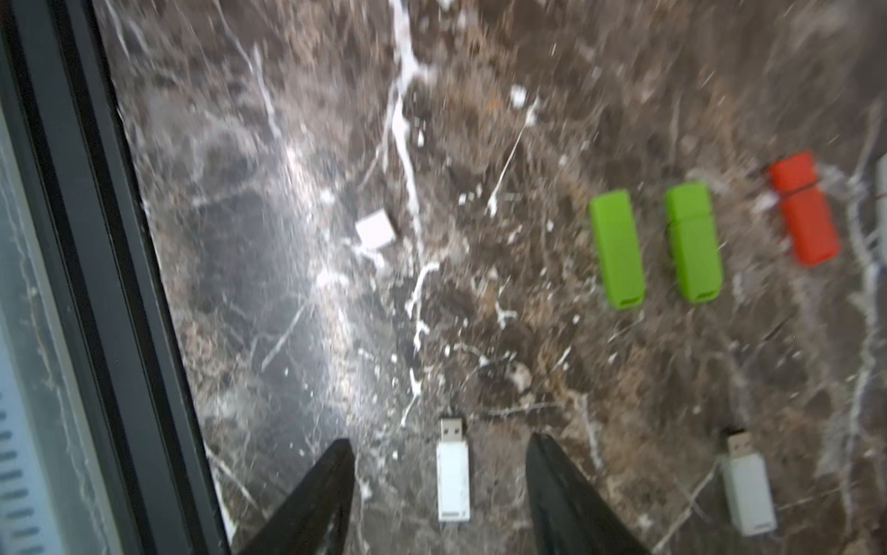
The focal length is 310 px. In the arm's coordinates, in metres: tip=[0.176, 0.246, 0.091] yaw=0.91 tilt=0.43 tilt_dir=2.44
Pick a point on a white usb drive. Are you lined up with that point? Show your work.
White usb drive: at (453, 480)
Going straight down, the gripper lands at: (441, 365)
Error right in the picture ≈ 0.007 m
Error up in the picture ≈ -0.059 m
Picture right, in the arm's axes = (cos(yaw), sin(yaw)) = (cos(0.91), sin(0.91)) = (0.614, 0.790)
Picture up, in the arm's axes = (-sin(yaw), cos(yaw)) = (-0.790, 0.614)
Move = error right × picture right + error up × picture up = 0.007 × (0.614, 0.790) + (-0.059) × (-0.790, 0.614) = (0.051, -0.031) m
New position = tip + move = (0.176, 0.246) + (0.051, -0.031) = (0.227, 0.215) m
Distance to move = √(0.051² + (-0.031)²) = 0.060 m
Lined up (within 0.02 m)? 0.060 ≥ 0.02, so no
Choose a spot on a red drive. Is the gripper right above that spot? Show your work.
Red drive: at (804, 212)
Going straight down, the gripper lands at: (441, 365)
Error right in the picture ≈ 0.193 m
Error up in the picture ≈ 0.081 m
Picture right, in the arm's axes = (cos(yaw), sin(yaw)) = (cos(0.91), sin(0.91)) = (0.614, 0.790)
Picture up, in the arm's axes = (-sin(yaw), cos(yaw)) = (-0.790, 0.614)
Move = error right × picture right + error up × picture up = 0.193 × (0.614, 0.790) + 0.081 × (-0.790, 0.614) = (0.055, 0.202) m
New position = tip + move = (0.176, 0.246) + (0.055, 0.202) = (0.231, 0.448) m
Distance to move = √(0.055² + 0.202²) = 0.209 m
Lined up (within 0.02 m)? 0.209 ≥ 0.02, so no
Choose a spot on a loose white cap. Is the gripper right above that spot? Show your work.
Loose white cap: at (375, 229)
Going straight down, the gripper lands at: (441, 365)
Error right in the picture ≈ -0.037 m
Error up in the picture ≈ 0.070 m
Picture right, in the arm's axes = (cos(yaw), sin(yaw)) = (cos(0.91), sin(0.91)) = (0.614, 0.790)
Picture up, in the arm's axes = (-sin(yaw), cos(yaw)) = (-0.790, 0.614)
Move = error right × picture right + error up × picture up = -0.037 × (0.614, 0.790) + 0.070 × (-0.790, 0.614) = (-0.078, 0.014) m
New position = tip + move = (0.176, 0.246) + (-0.078, 0.014) = (0.098, 0.260) m
Distance to move = √((-0.078)² + 0.014²) = 0.079 m
Lined up (within 0.02 m)? 0.079 ≥ 0.02, so no
